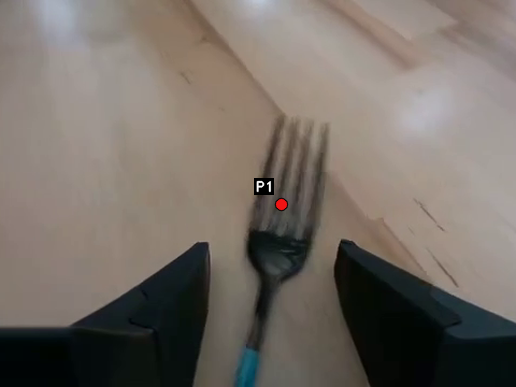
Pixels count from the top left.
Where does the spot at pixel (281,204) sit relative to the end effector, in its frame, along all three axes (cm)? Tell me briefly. Looks like 0.2 centimetres right, 0.9 centimetres up and 2.0 centimetres forward.
